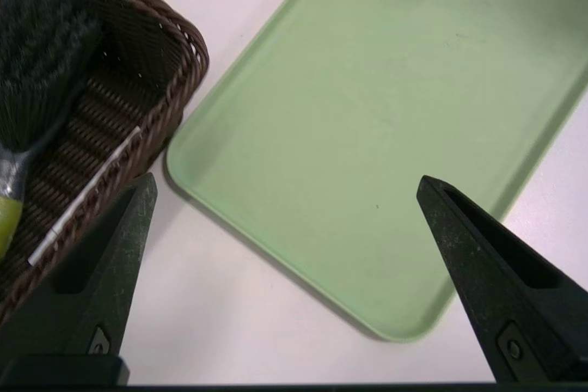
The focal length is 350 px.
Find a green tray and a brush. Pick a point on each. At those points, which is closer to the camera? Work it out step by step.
Green tray: at (379, 93), depth: about 32.3 cm
Brush: at (35, 45), depth: about 23.5 cm
Compare the depths: 23.5 < 32.3
Closer: brush
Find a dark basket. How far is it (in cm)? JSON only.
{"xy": [152, 59], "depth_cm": 28.1}
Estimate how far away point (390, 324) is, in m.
0.286
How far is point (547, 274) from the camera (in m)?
0.079
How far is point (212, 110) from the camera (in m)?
0.331
